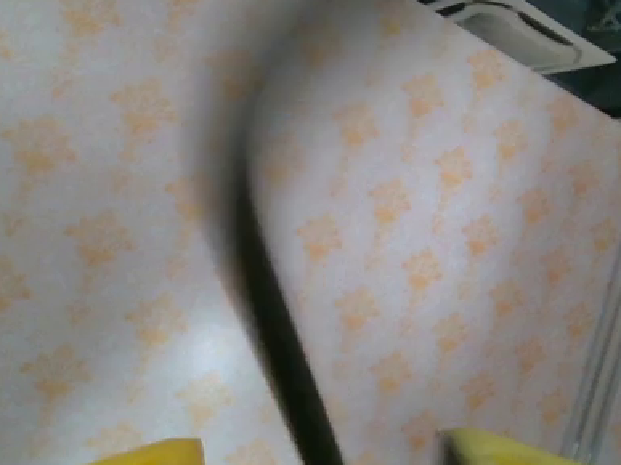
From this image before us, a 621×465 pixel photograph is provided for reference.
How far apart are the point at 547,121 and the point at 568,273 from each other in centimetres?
20.8

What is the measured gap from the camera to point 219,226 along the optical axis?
1.998 feet

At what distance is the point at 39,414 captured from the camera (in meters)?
0.55

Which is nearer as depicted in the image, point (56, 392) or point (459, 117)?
point (56, 392)

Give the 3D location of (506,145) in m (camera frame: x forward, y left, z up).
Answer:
(0.767, -0.239, 0.107)

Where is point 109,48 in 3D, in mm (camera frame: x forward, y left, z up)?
(542, 172, 158)

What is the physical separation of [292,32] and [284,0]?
3.1 centimetres

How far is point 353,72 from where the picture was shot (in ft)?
2.15

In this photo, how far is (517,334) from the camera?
0.81 metres

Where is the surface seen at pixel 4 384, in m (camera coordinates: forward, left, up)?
(0.536, 0.261, -0.129)

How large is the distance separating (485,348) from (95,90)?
545 millimetres

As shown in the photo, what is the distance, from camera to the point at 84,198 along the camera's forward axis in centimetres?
54.8

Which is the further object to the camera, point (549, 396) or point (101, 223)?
point (549, 396)

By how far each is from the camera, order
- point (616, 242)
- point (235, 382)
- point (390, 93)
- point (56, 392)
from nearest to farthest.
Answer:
point (56, 392) → point (235, 382) → point (390, 93) → point (616, 242)

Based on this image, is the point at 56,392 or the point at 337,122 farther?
the point at 337,122

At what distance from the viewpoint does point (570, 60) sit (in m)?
3.35

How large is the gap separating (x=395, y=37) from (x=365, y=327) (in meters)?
0.32

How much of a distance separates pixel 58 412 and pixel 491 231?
52.0 centimetres

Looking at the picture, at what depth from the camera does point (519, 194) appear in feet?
2.58

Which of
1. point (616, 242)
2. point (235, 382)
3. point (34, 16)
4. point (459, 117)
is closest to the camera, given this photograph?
point (34, 16)

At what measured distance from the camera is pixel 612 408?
866 millimetres

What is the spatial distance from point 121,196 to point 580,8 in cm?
315.2

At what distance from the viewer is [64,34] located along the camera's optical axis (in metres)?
0.52
